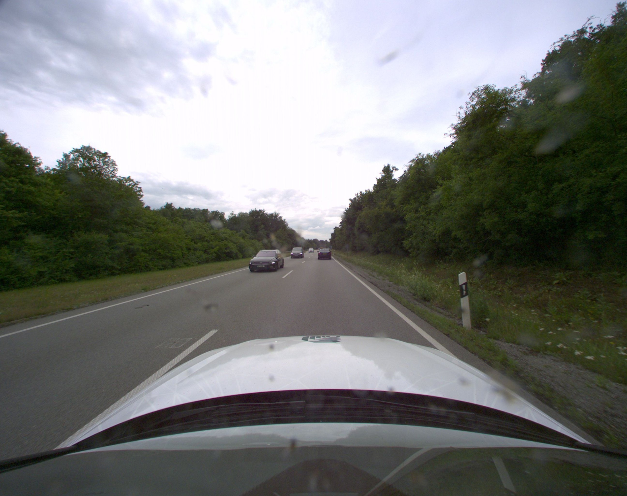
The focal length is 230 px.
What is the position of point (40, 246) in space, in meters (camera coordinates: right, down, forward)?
(-18.38, 0.02, 15.51)

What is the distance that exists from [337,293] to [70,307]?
24.3 ft

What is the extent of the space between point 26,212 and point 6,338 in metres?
20.5

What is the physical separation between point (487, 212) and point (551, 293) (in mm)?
3133

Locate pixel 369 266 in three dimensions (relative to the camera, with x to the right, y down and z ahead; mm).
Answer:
(4079, 1522, 18333)

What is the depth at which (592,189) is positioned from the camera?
6422 millimetres

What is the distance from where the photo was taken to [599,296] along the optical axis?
5155 mm

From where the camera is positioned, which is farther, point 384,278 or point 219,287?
point 384,278

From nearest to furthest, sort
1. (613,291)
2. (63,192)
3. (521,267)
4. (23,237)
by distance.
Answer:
1. (613,291)
2. (521,267)
3. (23,237)
4. (63,192)

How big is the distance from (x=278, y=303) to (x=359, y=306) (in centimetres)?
223

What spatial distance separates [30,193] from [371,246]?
3106 cm

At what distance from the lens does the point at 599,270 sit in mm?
6173

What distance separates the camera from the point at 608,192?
17.8ft

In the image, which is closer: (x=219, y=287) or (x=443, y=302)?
(x=443, y=302)

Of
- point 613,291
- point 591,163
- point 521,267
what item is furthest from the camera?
point 521,267

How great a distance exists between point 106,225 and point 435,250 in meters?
26.6

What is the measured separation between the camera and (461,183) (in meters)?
11.8

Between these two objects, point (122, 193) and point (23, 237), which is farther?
point (122, 193)

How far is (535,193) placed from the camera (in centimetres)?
800

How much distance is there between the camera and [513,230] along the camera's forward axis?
839 centimetres

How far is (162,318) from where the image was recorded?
5.26 meters

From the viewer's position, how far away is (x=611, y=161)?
18.4 feet

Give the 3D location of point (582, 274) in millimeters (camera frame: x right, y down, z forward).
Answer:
(7120, 748, 6306)
